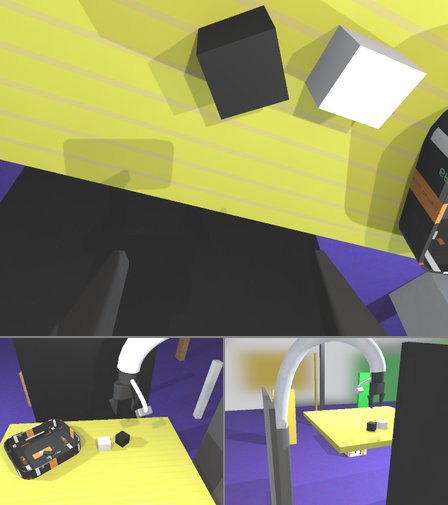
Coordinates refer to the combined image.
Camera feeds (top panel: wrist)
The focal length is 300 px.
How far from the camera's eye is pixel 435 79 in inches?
8.48

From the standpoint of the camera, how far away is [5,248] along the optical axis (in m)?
0.53

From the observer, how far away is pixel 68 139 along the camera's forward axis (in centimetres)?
23.9

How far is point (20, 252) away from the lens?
53.2 centimetres

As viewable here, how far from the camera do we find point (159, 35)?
18.8cm

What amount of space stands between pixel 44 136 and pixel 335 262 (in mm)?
1989

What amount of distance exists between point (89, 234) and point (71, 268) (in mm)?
79

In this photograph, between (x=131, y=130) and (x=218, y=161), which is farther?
(x=218, y=161)

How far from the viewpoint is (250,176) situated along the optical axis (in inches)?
10.85

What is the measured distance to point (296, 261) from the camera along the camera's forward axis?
0.78 m

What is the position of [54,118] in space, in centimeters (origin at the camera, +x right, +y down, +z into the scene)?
(-12.9, -3.8, 22.6)

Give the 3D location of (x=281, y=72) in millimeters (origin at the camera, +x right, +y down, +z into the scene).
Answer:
(31, -53, 163)

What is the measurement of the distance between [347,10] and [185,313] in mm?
563

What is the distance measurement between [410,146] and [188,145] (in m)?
0.19

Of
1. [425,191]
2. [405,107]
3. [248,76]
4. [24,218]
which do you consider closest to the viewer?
[248,76]

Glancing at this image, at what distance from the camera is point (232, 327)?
587mm

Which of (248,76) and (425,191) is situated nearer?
(248,76)
